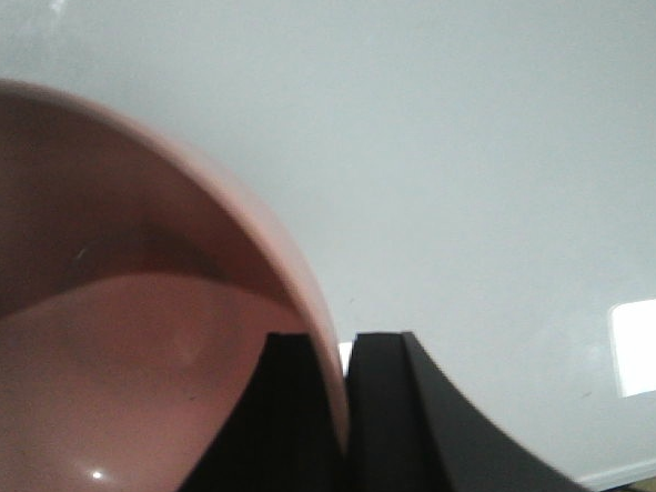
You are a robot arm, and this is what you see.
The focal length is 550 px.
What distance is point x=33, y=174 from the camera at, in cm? around 14.6 cm
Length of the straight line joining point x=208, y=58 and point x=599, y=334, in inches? around 10.3 in
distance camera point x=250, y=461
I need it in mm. around 78 mm
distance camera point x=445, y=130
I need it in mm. around 297 mm
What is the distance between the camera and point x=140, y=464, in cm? around 16.3 cm
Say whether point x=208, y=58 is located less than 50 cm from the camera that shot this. yes
